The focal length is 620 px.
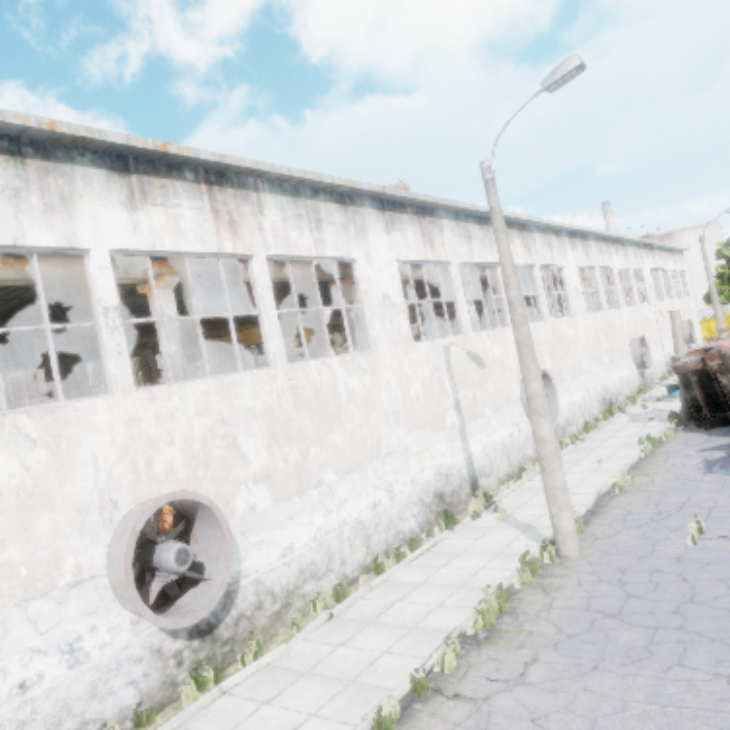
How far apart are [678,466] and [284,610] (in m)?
13.6

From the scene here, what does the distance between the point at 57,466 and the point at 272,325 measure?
19.2ft

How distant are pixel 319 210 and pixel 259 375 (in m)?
5.23

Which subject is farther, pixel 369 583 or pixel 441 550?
pixel 441 550

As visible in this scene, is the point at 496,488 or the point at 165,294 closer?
the point at 165,294

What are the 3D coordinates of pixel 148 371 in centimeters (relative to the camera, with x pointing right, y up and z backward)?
(-1038, -31, -2901)

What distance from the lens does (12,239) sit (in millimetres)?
9560

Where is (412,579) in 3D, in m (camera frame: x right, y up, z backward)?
(1.04, -4.89, -14.39)

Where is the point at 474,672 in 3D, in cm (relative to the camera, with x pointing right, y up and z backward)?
(167, -477, -988)

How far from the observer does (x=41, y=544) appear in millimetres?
9198

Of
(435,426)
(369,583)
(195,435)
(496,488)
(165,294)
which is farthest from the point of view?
(496,488)

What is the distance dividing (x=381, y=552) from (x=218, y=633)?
5.41m

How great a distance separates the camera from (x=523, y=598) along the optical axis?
484 inches

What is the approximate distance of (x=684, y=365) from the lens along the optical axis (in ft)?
82.3

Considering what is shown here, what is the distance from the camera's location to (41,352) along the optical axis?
2488 centimetres

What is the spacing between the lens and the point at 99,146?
36.0 ft

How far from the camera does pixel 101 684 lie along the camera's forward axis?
31.5 ft

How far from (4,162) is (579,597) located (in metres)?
12.6

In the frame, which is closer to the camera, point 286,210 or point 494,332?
point 286,210

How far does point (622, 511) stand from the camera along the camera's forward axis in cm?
1664

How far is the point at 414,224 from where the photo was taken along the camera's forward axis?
2023 cm

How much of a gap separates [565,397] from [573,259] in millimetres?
8613

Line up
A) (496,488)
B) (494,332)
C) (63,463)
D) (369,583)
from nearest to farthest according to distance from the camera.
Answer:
1. (63,463)
2. (369,583)
3. (496,488)
4. (494,332)
